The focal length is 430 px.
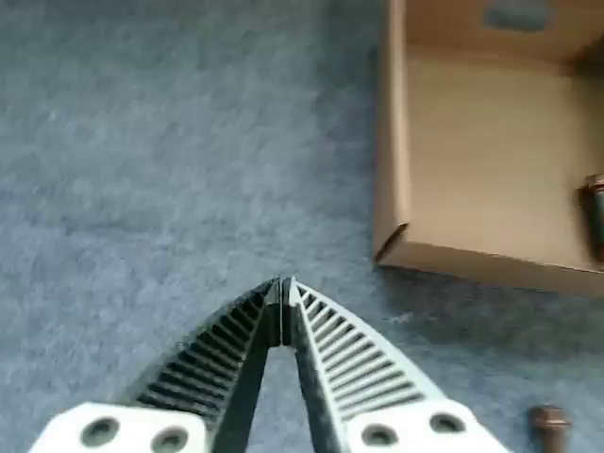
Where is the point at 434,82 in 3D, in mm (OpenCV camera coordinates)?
(91, -99, 293)

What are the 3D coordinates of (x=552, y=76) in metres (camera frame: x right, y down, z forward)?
(0.175, -0.104, 0.298)

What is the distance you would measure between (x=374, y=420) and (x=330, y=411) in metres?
0.010

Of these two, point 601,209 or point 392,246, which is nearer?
point 392,246

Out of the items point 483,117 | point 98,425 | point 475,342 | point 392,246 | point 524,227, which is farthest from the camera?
point 483,117

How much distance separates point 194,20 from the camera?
31.9 cm

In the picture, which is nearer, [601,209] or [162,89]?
[601,209]

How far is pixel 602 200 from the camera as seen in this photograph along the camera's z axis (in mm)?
255

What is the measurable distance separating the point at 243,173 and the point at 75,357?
0.140 m

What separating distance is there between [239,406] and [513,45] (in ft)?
1.028

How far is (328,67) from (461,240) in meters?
0.153

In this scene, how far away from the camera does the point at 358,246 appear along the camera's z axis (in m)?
0.257

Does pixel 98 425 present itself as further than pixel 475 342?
No

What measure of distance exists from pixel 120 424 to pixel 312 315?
0.053m

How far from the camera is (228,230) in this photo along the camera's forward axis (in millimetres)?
257

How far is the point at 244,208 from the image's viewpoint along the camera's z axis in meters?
0.263

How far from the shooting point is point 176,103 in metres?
0.290

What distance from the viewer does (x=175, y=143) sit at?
278 mm

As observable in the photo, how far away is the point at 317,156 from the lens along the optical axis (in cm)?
27.9

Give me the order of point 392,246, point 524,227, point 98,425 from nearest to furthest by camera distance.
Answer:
point 98,425
point 392,246
point 524,227

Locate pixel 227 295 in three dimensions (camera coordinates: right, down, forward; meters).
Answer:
(-0.042, 0.040, 0.242)

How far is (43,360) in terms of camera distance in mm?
226

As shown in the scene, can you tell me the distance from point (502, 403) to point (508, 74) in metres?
0.214
